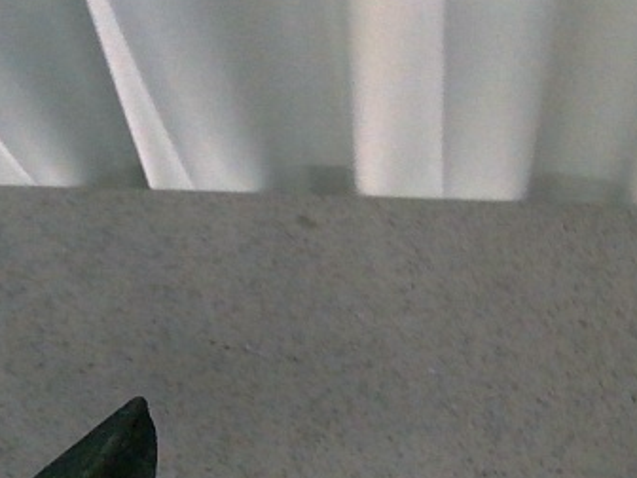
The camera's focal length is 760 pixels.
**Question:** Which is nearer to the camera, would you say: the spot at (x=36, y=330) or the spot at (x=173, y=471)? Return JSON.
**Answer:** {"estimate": "spot at (x=173, y=471)"}

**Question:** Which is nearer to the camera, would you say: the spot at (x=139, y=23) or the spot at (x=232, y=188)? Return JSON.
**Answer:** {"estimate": "spot at (x=139, y=23)"}

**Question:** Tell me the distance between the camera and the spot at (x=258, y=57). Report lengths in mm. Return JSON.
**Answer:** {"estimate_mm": 479}

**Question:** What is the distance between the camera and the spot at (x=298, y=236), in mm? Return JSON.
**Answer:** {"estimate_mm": 524}

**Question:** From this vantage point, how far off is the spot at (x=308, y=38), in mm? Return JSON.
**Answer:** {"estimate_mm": 476}

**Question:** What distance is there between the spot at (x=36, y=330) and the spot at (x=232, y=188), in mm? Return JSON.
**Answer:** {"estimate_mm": 164}

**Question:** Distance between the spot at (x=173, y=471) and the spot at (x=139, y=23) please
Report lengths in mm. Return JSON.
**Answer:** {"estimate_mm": 248}

